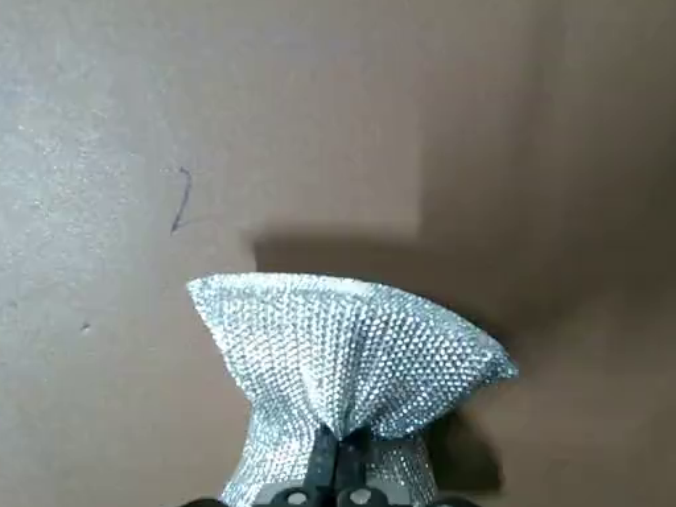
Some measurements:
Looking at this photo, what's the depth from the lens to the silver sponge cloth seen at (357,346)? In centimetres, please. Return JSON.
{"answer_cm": 13.9}

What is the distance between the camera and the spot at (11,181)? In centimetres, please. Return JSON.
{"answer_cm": 15.4}

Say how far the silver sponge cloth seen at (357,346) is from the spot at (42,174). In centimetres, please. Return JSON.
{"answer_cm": 10.2}

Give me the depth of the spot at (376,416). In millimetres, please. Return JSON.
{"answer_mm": 145}

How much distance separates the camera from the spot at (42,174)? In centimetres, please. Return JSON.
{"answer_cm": 15.2}

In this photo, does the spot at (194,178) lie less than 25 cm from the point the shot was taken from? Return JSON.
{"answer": true}

